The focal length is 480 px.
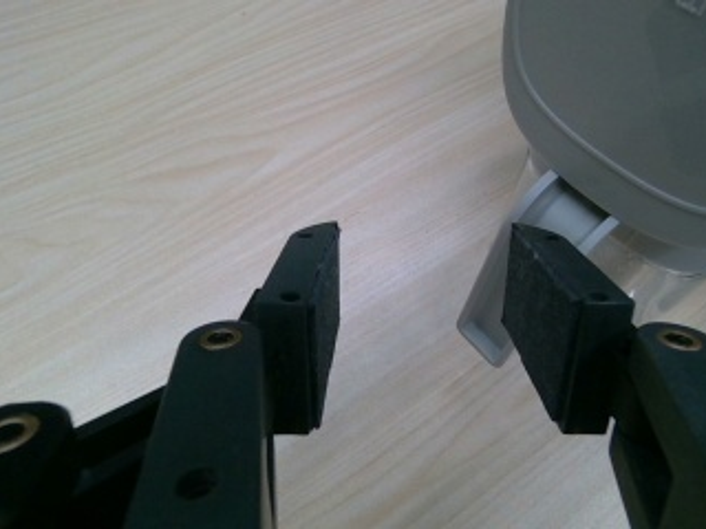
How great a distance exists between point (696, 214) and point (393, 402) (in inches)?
4.80

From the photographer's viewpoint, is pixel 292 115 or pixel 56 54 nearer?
pixel 292 115

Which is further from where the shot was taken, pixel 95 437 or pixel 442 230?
pixel 442 230

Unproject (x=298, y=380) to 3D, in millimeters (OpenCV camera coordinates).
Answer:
(-9, 20, 84)

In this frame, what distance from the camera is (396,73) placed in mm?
290

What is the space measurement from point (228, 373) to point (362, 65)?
266 mm

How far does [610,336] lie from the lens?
78 millimetres

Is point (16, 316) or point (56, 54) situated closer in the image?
point (16, 316)

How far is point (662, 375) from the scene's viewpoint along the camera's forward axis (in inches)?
2.51

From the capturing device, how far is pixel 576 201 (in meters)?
0.121

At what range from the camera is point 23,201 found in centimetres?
23.9

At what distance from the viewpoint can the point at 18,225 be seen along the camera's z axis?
0.231 meters

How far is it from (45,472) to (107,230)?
193 mm

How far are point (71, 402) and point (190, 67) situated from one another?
0.200 m

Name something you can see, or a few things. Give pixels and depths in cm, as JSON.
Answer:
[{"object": "lid", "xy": [685, 100], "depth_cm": 8.4}]

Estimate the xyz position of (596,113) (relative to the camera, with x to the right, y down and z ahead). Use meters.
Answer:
(0.054, -0.033, 0.101)

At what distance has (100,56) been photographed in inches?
11.78

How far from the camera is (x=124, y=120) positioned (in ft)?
0.880
